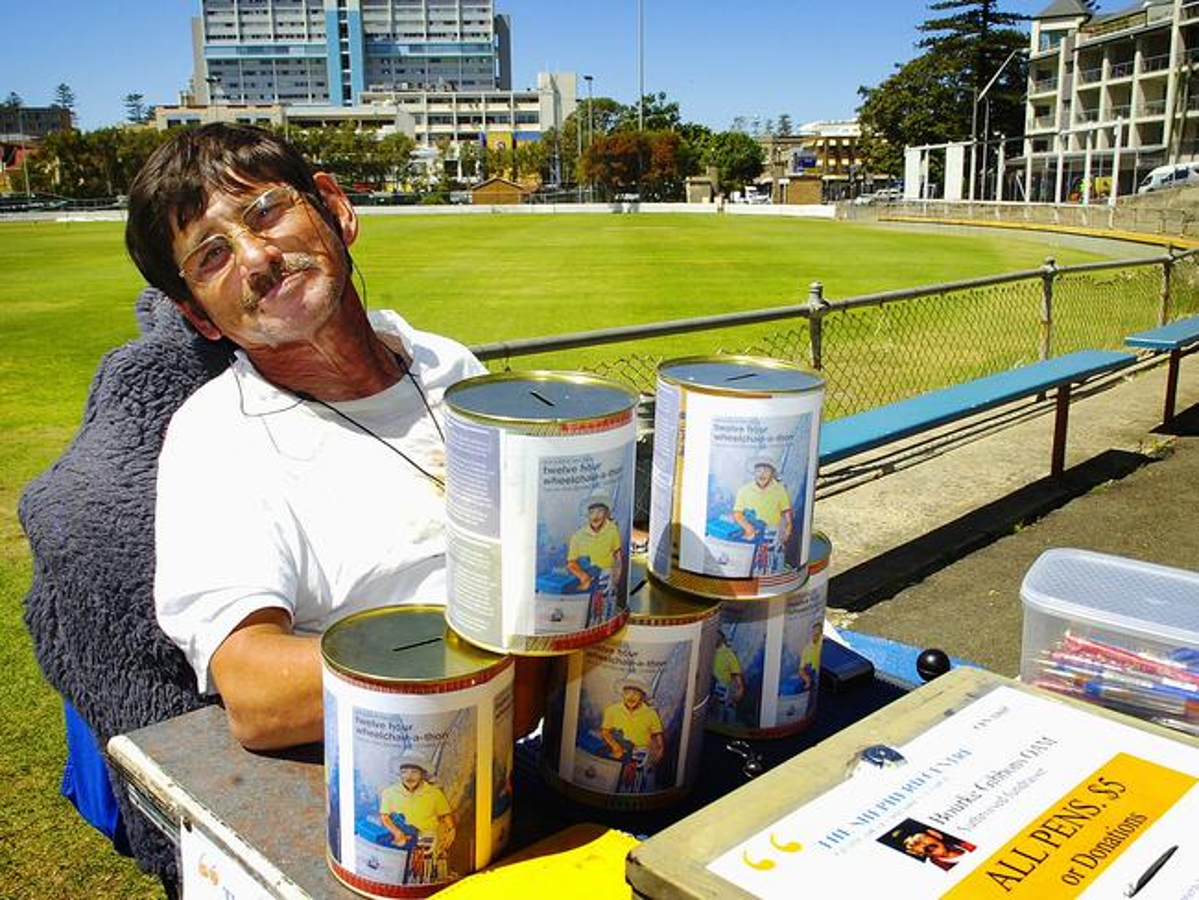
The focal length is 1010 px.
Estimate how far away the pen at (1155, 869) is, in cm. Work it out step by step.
Opposite edges: (1177, 845), (1126, 897)
Real size parallel to the image plane ≈ 8.2 cm
Size in the image = √((1177 - 1126)² + (897 - 845)²) = 73 px
Distance from the camera = focal length × real size / size in the image = 1010 × 8.2 / 73 = 113.5 cm
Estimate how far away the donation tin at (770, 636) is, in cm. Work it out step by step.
Opposite edges: (814, 533), (797, 731)
Real size parallel to the image plane ≈ 35.1 cm
Size in the image = √((814 - 797)² + (731 - 533)²) = 199 px
Distance from the camera = focal length × real size / size in the image = 1010 × 35.1 / 199 = 178.1 cm
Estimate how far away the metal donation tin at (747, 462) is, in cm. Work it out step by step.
Opposite edges: (736, 355), (736, 599)
Real size parallel to the image plane ≈ 39.3 cm
Size in the image = 599 - 355 = 244 px
Distance from the camera = focal length × real size / size in the image = 1010 × 39.3 / 244 = 162.7 cm
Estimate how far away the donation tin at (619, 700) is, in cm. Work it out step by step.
Opposite edges: (644, 562), (595, 806)
Real size parallel to the image plane ≈ 38.9 cm
Size in the image = √((644 - 595)² + (806 - 562)²) = 249 px
Distance from the camera = focal length × real size / size in the image = 1010 × 38.9 / 249 = 157.8 cm
